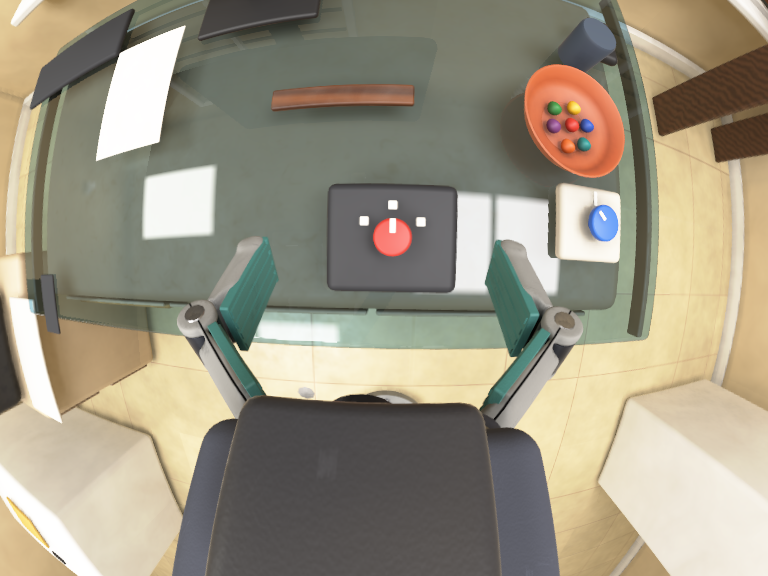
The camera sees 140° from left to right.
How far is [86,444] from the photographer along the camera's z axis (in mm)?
1026

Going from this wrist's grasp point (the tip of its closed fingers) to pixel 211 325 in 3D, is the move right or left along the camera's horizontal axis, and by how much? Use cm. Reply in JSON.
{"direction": "left", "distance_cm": 5.4}

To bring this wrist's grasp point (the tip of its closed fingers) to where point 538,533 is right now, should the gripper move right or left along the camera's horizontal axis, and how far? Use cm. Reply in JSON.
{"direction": "right", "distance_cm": 2.7}

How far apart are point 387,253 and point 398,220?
0.141ft

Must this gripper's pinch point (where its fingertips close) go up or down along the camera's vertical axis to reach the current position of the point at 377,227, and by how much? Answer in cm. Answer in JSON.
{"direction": "up", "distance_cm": 6.1}

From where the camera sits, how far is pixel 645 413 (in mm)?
1083

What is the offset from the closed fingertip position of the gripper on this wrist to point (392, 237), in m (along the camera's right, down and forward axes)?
(0.012, -0.049, 0.248)

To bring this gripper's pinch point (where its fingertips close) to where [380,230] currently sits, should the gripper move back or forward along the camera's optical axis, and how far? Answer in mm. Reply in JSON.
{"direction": "forward", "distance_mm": 247}

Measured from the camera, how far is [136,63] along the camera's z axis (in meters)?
0.395

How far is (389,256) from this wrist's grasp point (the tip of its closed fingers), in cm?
28.3

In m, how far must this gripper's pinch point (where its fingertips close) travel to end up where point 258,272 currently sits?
0.052

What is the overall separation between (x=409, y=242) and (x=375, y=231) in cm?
4.4

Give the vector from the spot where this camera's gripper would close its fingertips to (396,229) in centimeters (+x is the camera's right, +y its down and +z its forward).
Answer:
(1.7, -5.9, 24.7)

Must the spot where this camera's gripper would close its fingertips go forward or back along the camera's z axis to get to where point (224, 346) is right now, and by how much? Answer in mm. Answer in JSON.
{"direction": "back", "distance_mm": 52}

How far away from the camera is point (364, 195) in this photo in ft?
1.333

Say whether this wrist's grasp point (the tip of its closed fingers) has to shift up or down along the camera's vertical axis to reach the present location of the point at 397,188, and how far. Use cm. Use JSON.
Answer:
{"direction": "up", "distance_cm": 11.9}

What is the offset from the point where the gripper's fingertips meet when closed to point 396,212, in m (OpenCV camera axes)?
(0.018, -0.087, 0.273)

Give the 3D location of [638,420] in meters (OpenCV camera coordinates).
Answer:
(1.278, 0.666, 1.119)

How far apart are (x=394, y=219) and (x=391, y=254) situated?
43 millimetres

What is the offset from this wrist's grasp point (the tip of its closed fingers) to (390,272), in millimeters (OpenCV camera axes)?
(10, -8, 284)
